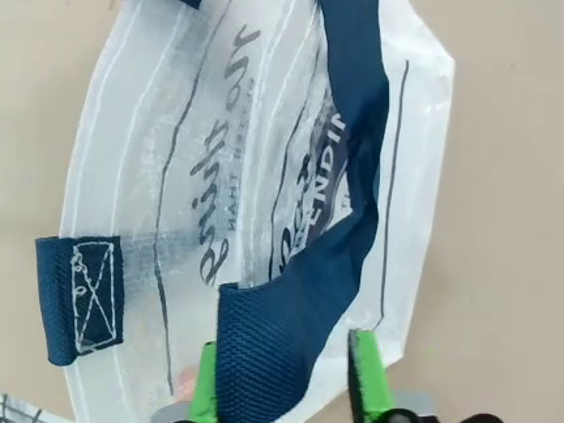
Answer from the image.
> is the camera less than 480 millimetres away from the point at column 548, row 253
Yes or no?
yes
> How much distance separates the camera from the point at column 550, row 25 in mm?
~345 millimetres
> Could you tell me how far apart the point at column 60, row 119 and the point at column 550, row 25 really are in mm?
~448 millimetres
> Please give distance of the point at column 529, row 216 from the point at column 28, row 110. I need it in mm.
~458 millimetres
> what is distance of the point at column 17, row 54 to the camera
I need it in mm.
~423 millimetres
